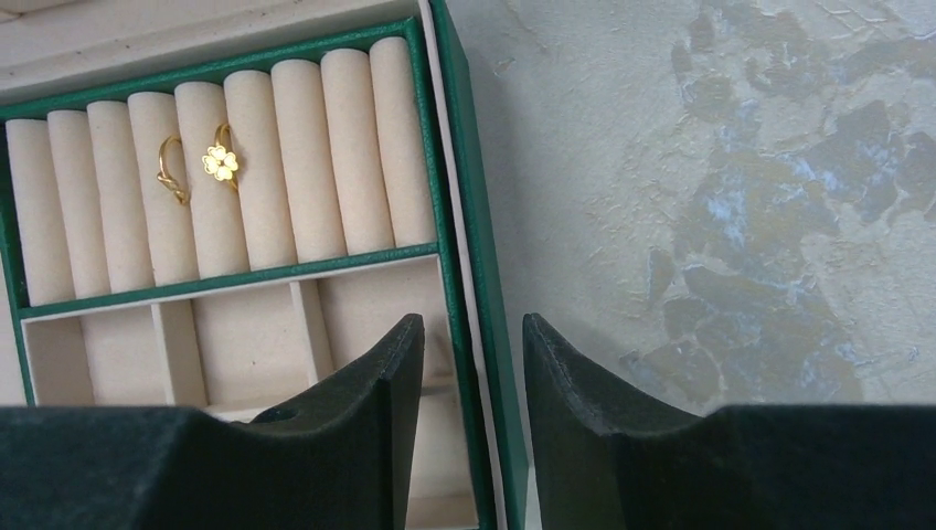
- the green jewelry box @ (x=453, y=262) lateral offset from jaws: left: 0.5 cm
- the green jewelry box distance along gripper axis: 0.8 cm
